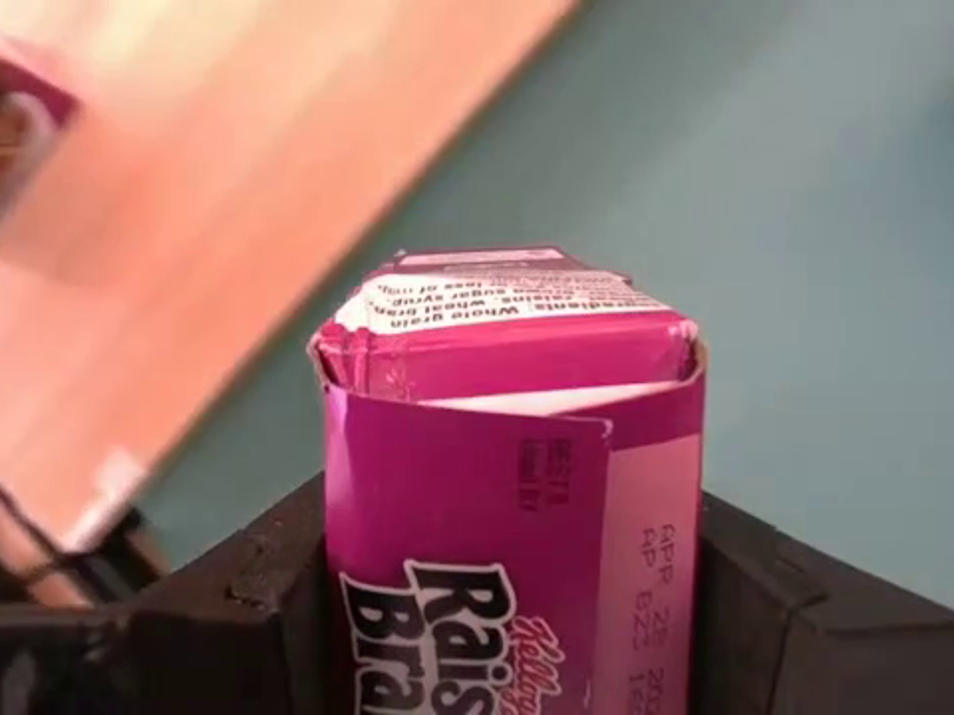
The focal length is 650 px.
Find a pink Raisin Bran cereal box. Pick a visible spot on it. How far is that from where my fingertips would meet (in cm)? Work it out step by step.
Where the fingertips would meet: pixel (490, 476), depth ≈ 11.0 cm
Pink Raisin Bran cereal box: pixel (511, 370), depth ≈ 6.3 cm
Forward = object depth − fingertip depth = 6.3 − 11.0 = -4.7 cm
Right of the fingertips ≈ -0.2 cm
Down from the fingertips ≈ -1.8 cm
Total distance = √(forward² + right² + down²) = √((-4.7)² + (-0.2)² + (-1.8)²) = 5.0 cm
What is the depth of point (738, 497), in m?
0.258
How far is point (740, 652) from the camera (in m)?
0.066
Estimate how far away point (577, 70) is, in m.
0.261
